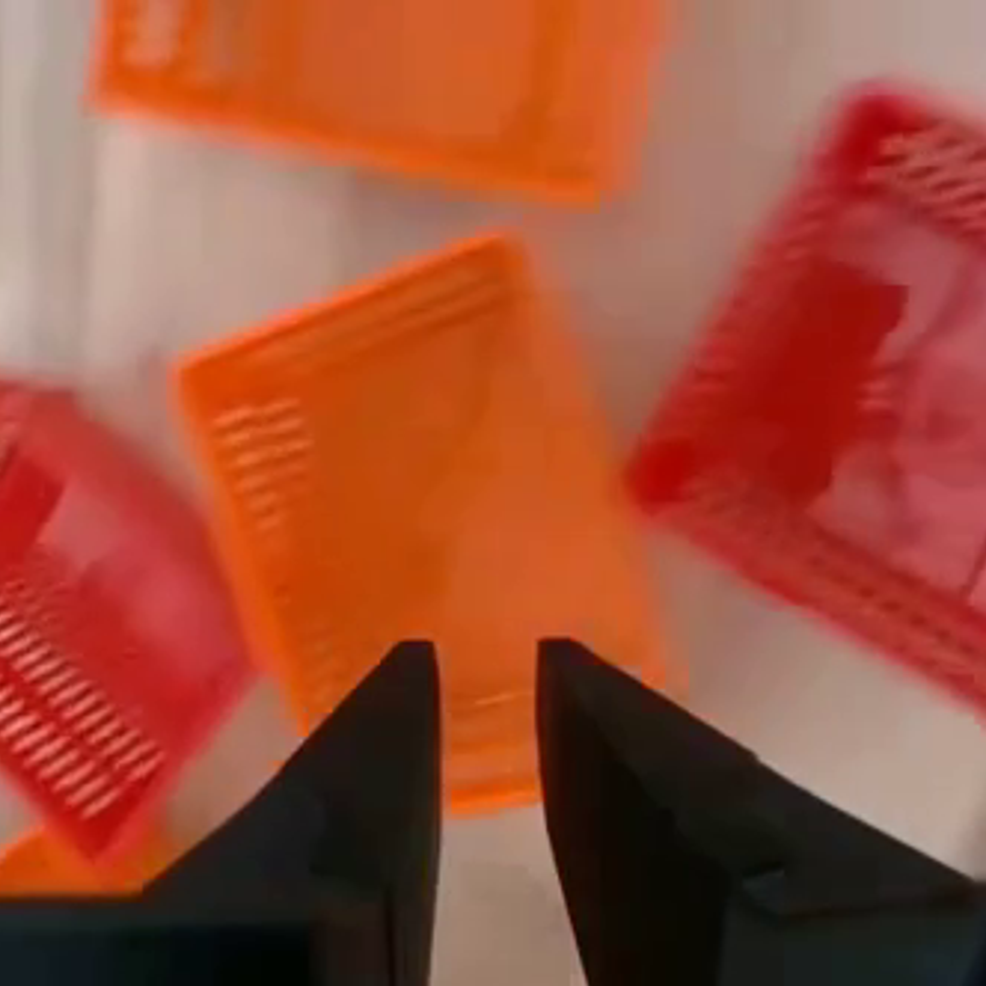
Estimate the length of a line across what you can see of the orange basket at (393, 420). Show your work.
Physical size ≈ 14.9 cm
Edge pixels: (339, 298), (528, 801)
Size in pixels = √((528 - 339)² + (801 - 298)²) = 537 px
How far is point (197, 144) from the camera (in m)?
0.331
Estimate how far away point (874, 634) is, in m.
0.239
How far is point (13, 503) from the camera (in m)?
0.346
